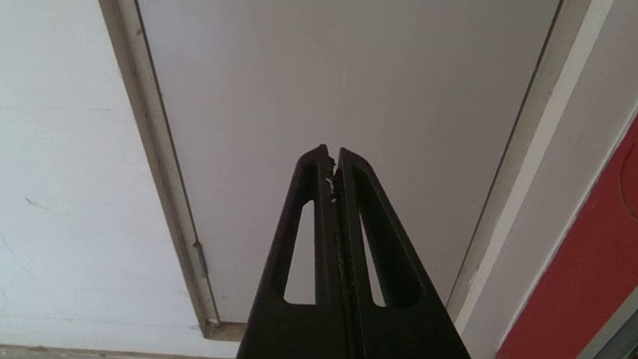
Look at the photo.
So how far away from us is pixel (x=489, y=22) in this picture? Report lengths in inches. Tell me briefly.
From the lens, pixel (x=489, y=22) is about 22.3 inches away.

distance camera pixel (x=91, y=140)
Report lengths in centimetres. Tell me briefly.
Looking through the camera, pixel (x=91, y=140) is about 66.5 centimetres away.

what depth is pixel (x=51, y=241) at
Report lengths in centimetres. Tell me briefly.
Pixel (x=51, y=241) has a depth from the camera of 83.6 centimetres.

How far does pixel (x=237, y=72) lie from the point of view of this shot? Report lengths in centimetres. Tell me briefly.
The z-distance from the camera to pixel (x=237, y=72) is 61.7 centimetres.

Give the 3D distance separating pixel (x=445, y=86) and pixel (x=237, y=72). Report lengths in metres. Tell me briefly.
Measured point to point, pixel (x=445, y=86) and pixel (x=237, y=72) are 0.272 metres apart.

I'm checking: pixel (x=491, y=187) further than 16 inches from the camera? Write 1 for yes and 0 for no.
1

